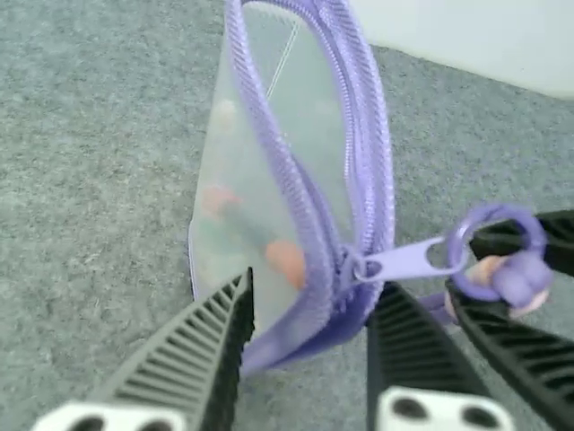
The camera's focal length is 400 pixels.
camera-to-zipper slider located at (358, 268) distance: 100 mm
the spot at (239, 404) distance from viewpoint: 271 mm
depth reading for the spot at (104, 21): 357 mm
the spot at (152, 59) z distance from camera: 360 mm
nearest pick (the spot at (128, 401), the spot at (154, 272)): The spot at (128, 401)
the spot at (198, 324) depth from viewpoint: 98 mm
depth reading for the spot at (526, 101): 571 mm
